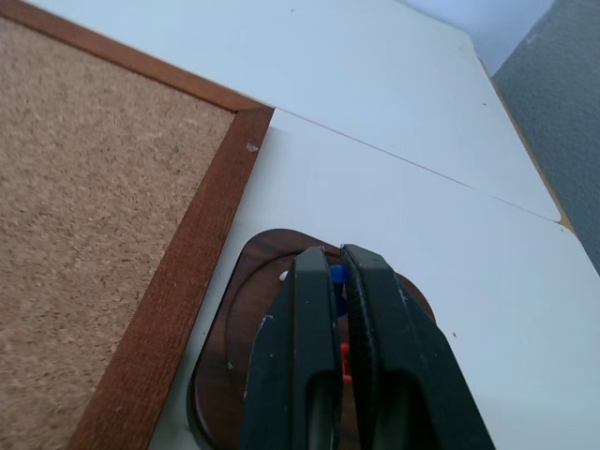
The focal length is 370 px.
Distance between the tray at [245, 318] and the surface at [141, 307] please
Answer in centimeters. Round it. Somewhere around 3 cm.
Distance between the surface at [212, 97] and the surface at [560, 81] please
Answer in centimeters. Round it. Somewhere around 47 cm.
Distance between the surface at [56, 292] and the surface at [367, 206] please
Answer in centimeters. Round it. Somewhere around 15 cm.
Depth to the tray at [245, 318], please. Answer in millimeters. I'd estimate 125 mm.
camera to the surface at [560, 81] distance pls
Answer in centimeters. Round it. Around 45 cm.
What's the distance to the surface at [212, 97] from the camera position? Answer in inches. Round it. That's 8 in.
